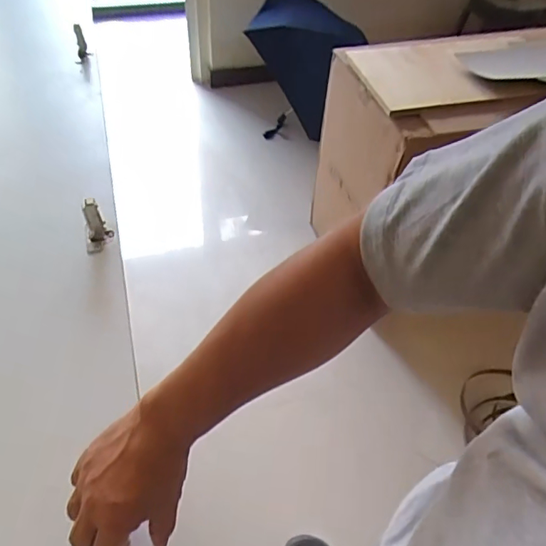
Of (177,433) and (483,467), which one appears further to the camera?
(177,433)

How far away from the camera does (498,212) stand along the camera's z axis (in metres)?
0.274

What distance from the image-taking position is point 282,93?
2.191m

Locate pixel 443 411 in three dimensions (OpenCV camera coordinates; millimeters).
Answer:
(407, 331, 1204)

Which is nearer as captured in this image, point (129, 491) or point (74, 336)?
point (129, 491)

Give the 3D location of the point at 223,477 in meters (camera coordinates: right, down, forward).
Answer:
(-0.109, 0.450, 1.112)

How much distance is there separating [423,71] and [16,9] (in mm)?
1090

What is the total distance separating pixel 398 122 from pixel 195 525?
3.299 ft

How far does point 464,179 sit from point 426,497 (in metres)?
0.334

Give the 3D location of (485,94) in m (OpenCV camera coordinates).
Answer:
(0.519, -0.437, 1.235)

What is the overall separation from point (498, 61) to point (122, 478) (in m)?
1.398

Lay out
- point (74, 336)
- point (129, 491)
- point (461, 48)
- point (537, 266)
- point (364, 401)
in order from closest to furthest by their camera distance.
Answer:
point (537, 266) → point (129, 491) → point (74, 336) → point (364, 401) → point (461, 48)

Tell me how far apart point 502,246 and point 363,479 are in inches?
41.00

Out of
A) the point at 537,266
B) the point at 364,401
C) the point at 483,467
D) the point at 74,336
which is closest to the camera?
the point at 537,266

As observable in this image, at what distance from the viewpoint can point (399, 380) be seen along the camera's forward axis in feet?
3.808

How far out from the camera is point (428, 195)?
0.311 m

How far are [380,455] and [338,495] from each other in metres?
0.135

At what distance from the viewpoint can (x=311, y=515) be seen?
1.152 m

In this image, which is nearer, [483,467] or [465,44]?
[483,467]

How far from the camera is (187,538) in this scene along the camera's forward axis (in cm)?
106.7

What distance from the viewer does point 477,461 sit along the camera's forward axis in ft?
1.063

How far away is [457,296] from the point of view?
1.000 feet

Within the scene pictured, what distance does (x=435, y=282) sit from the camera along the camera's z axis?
308 millimetres
